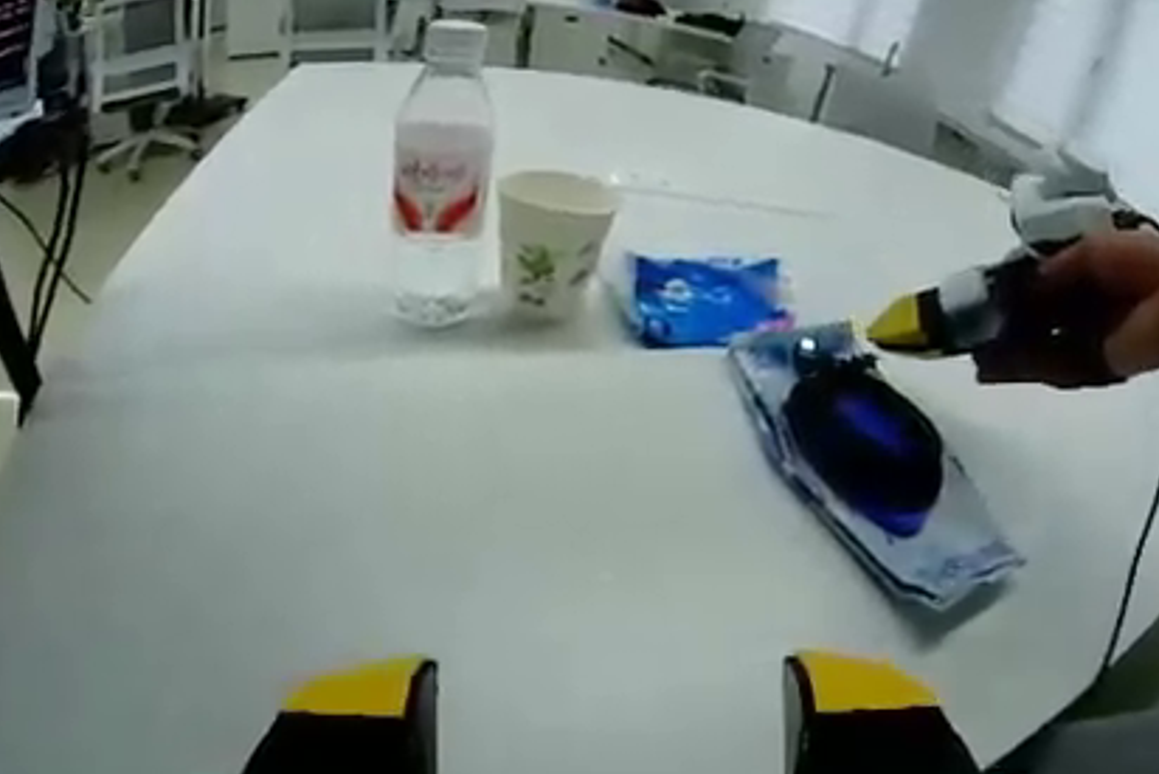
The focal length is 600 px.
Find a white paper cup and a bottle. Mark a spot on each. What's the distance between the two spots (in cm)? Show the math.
White paper cup: at (555, 215), depth ≈ 31.9 cm
Bottle: at (443, 122), depth ≈ 27.1 cm
Offset across the image ≈ 6.7 cm
Depth offset = 31.9 - 27.1 = 4.8 cm
Distance = sqrt(offset across the image^2 + depth offset^2) = sqrt(6.7^2 + 4.8^2) = 8.2 cm
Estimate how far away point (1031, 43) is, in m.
1.914
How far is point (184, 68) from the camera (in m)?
1.814
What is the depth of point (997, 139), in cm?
223.5
